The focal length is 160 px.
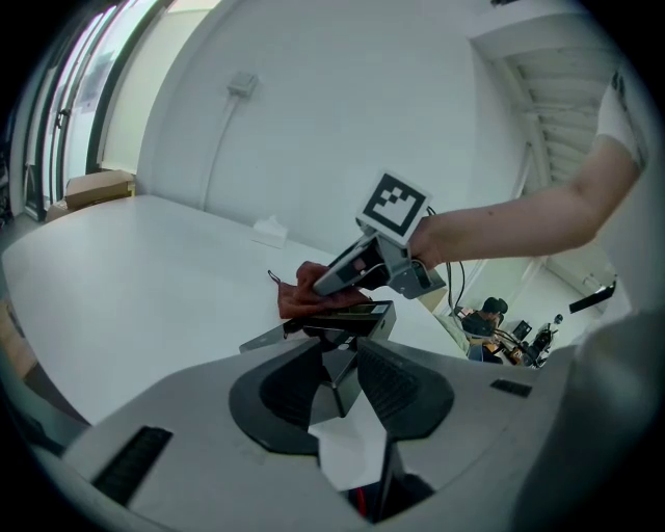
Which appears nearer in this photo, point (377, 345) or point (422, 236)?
point (377, 345)

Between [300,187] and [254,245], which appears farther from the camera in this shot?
[300,187]

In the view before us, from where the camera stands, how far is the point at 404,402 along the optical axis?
5.4 centimetres

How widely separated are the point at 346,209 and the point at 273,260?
1.241 ft

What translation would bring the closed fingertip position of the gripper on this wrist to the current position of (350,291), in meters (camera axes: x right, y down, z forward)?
(0.016, -0.013, 0.120)

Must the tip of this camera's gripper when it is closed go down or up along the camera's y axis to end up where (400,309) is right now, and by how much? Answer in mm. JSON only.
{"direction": "down", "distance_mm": 76}

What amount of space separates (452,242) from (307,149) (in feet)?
1.866

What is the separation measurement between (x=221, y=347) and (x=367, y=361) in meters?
0.175

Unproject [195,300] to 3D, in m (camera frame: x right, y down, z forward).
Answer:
(-0.208, 0.055, 0.186)

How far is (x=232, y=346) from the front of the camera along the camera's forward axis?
16.1cm

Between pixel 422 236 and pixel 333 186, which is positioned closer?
pixel 422 236

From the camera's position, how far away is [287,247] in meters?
0.489

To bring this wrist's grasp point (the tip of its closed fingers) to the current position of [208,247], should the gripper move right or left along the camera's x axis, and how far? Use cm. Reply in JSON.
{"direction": "left", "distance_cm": 30.2}

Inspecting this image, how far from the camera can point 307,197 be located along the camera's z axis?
0.571 metres

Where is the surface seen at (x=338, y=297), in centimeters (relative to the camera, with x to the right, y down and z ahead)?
(0.5, 4.9, 22.5)

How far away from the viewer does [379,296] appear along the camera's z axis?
440 mm

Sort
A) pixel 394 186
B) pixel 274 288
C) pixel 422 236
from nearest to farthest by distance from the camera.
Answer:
pixel 394 186
pixel 422 236
pixel 274 288

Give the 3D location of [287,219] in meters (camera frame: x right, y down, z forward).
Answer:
(-0.187, -0.176, 0.590)

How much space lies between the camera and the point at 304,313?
0.211 meters

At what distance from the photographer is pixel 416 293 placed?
0.195 meters

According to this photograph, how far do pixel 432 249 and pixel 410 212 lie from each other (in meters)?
0.062

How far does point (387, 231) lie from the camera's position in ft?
0.513

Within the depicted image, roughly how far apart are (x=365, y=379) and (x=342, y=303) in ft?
0.437

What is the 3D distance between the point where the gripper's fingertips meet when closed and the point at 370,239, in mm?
107

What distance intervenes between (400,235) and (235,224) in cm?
53.1

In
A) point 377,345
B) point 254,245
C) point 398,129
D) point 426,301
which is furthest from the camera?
point 426,301

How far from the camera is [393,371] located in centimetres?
6.5
